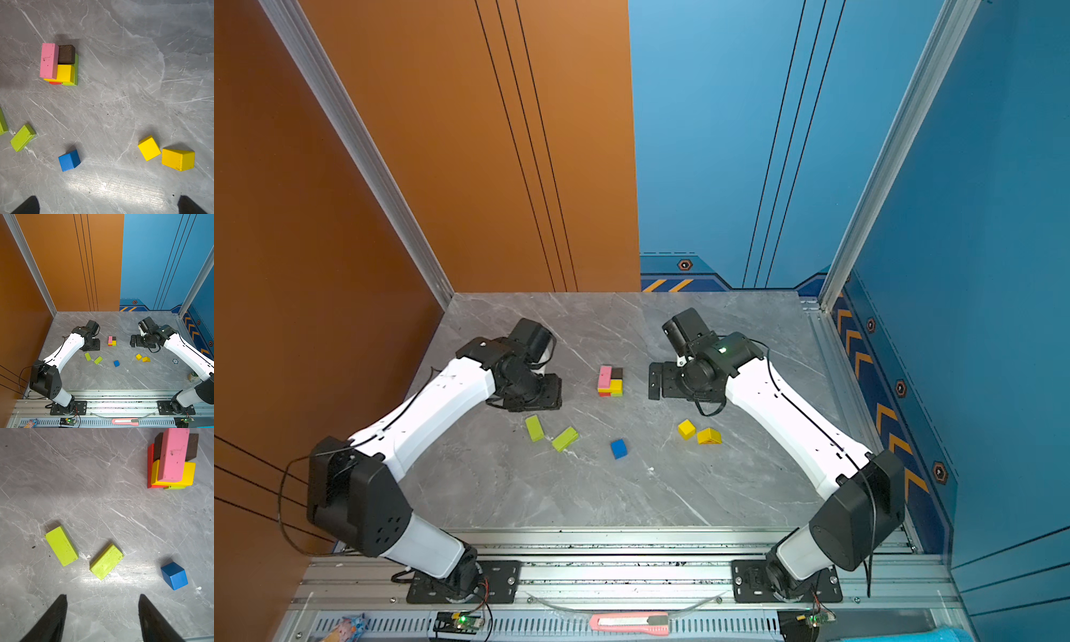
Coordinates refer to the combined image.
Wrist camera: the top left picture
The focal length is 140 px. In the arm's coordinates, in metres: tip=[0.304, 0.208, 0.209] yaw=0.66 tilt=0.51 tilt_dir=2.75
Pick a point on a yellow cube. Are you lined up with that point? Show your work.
Yellow cube: at (149, 147)
Where the gripper would land: (132, 145)
Offset right in the image ≈ 0.032 m
Offset up in the image ≈ 0.003 m
Image right, in the arm's axes = (cos(yaw), sin(yaw)) = (cos(0.66), sin(0.66)) = (0.790, 0.613)
Image up, in the arm's axes = (-sin(yaw), cos(yaw)) = (-0.613, 0.790)
Move = offset right × image right + offset up × image up = 0.032 × (0.790, 0.613) + 0.003 × (-0.613, 0.790) = (0.023, 0.022) m
Target = tip + move = (0.304, 0.208) + (0.023, 0.022) = (0.327, 0.230) m
Length of the move = √(0.023² + 0.022²) = 0.032 m
Lined up (within 0.02 m)? 0.032 ≥ 0.02, so no
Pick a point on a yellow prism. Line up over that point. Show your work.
Yellow prism: at (178, 159)
Where the gripper would land: (132, 145)
Offset right in the image ≈ 0.078 m
Offset up in the image ≈ -0.014 m
Image right, in the arm's axes = (cos(yaw), sin(yaw)) = (cos(0.66), sin(0.66)) = (0.790, 0.613)
Image up, in the arm's axes = (-sin(yaw), cos(yaw)) = (-0.613, 0.790)
Move = offset right × image right + offset up × image up = 0.078 × (0.790, 0.613) + (-0.014) × (-0.613, 0.790) = (0.070, 0.037) m
Target = tip + move = (0.304, 0.208) + (0.070, 0.037) = (0.374, 0.245) m
Length of the move = √(0.070² + 0.037²) = 0.079 m
Lined up already (within 0.02 m)? 0.079 ≥ 0.02, so no
